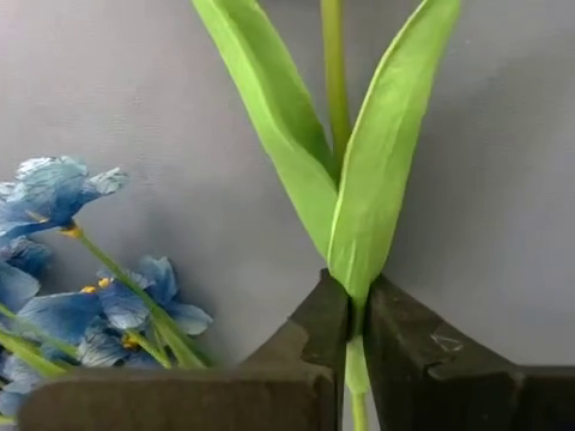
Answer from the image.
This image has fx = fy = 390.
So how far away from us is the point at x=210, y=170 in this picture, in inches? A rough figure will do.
4 inches
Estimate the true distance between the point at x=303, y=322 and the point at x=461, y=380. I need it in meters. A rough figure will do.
0.03 meters
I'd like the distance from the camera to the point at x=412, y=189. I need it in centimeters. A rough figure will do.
10 centimeters
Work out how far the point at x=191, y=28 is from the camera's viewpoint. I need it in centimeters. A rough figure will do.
10 centimeters
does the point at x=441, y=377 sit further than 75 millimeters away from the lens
no
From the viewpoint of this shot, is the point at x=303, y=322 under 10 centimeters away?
yes
